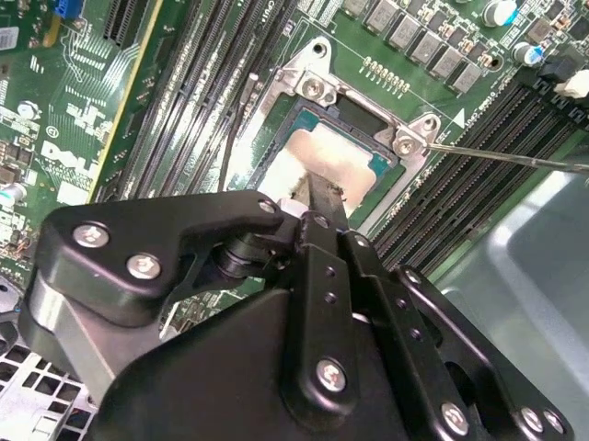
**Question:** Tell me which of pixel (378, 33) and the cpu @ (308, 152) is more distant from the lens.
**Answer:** the cpu @ (308, 152)

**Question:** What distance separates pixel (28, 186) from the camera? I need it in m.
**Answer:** 0.174 meters

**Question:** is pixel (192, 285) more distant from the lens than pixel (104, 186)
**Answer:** no

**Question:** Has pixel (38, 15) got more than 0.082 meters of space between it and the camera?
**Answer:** yes

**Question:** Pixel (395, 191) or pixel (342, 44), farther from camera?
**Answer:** pixel (395, 191)

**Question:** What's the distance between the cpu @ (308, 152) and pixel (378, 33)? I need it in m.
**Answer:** 0.052 meters

